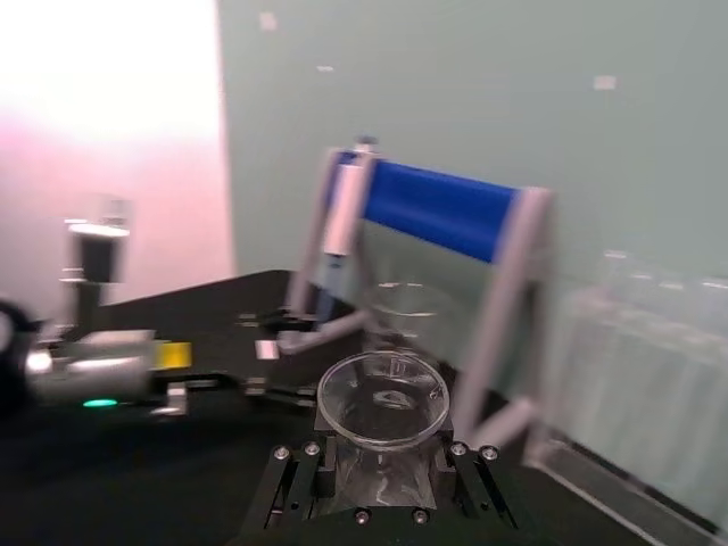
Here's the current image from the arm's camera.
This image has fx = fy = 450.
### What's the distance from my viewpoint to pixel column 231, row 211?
108.4 cm

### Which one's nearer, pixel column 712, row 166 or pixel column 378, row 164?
Pixel column 712, row 166

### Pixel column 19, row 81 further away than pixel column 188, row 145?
No

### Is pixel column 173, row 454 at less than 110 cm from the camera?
Yes

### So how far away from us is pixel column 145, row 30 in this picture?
85.8 cm

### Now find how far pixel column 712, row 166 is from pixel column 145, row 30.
94.5 cm

